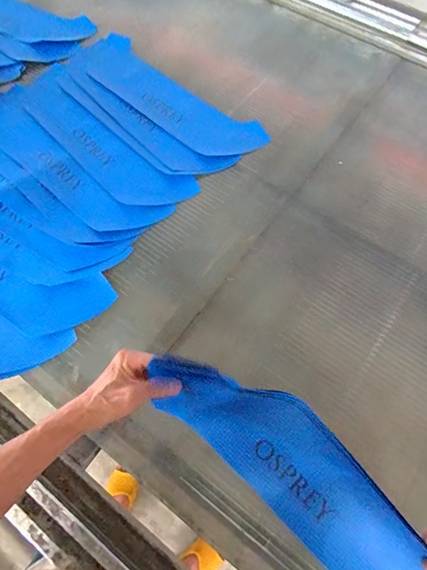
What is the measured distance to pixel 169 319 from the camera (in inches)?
22.07

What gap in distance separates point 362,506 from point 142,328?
380 millimetres

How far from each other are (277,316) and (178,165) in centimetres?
35.3

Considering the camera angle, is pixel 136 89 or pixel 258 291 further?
pixel 136 89

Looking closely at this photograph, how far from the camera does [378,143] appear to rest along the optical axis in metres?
0.718

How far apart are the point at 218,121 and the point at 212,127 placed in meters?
0.020

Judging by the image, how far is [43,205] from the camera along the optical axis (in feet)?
2.062

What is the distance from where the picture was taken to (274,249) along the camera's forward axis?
2.034 ft

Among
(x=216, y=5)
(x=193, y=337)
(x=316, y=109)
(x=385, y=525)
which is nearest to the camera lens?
(x=385, y=525)

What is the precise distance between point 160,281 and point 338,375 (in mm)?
318

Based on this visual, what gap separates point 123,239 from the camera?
2.004 feet

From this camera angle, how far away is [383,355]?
54.4 cm

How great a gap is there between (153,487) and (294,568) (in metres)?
0.203

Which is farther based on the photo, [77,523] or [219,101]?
[219,101]

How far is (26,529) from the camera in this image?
420 mm

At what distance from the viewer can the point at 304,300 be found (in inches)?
22.49

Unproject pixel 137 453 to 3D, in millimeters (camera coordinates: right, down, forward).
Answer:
(-106, 237, 489)

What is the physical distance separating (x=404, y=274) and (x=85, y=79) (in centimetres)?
75.2

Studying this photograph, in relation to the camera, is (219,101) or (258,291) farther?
(219,101)

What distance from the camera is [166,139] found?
0.704 metres

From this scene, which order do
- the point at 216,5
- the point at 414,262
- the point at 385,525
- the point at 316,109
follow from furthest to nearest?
1. the point at 216,5
2. the point at 316,109
3. the point at 414,262
4. the point at 385,525

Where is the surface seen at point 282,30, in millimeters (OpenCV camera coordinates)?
(164, -603, 826)

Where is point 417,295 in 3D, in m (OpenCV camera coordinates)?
(0.341, 0.018, 0.582)
